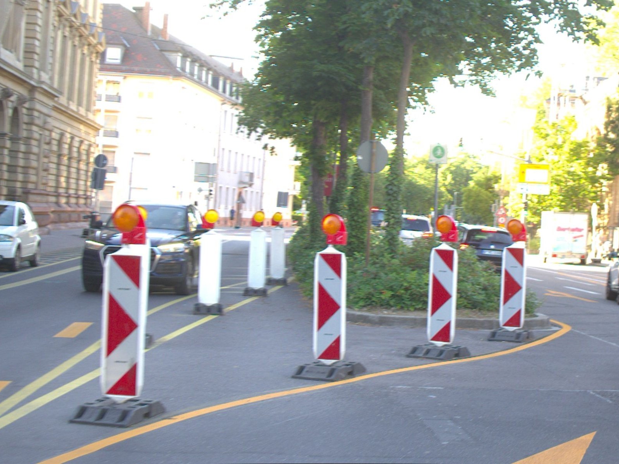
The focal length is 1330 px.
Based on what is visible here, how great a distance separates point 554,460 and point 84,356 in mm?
6063

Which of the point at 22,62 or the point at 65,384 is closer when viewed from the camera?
the point at 65,384

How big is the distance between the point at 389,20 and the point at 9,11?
23.9 metres

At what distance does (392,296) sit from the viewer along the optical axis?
1950cm

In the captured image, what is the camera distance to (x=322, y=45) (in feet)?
120

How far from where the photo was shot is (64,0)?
52.5 m

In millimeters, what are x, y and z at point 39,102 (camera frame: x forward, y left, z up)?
(49084, 9973, 4746)

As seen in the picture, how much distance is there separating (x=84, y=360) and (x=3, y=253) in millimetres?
13011

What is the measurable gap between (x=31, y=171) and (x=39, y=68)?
13.1ft

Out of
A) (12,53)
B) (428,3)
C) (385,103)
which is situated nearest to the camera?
(428,3)

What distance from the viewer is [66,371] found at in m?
12.0

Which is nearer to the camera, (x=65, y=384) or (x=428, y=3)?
(x=65, y=384)

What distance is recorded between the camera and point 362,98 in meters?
31.6

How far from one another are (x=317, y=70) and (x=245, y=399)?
21.7 meters

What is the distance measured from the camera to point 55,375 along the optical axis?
1165cm

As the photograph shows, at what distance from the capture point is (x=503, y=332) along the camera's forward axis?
16595 mm

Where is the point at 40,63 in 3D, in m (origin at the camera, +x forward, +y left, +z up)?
(49.61, 10.04, 6.23)

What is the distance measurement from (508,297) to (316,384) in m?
9.05

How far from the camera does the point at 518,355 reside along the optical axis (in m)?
14.7

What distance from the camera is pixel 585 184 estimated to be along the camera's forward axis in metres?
75.0

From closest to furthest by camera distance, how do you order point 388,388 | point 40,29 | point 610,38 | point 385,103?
point 388,388 → point 610,38 → point 385,103 → point 40,29

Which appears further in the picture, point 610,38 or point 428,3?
point 610,38

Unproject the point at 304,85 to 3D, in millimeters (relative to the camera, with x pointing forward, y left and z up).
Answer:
(32260, 129, 3542)
